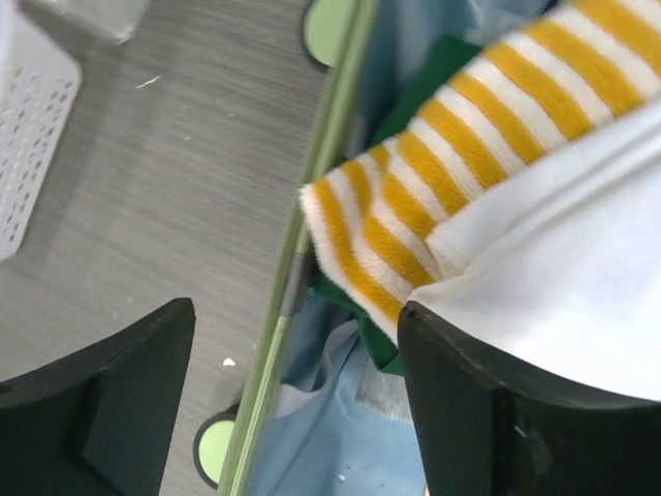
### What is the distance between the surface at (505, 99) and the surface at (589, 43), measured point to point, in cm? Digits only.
3.1

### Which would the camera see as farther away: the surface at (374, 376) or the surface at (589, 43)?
surface at (374, 376)

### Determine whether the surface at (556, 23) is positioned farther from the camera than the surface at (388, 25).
nope

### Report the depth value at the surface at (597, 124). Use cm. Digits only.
15.7

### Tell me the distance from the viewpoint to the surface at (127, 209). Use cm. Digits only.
37.5

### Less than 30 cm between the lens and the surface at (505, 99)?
yep

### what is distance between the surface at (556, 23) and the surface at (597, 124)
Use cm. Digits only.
4.2

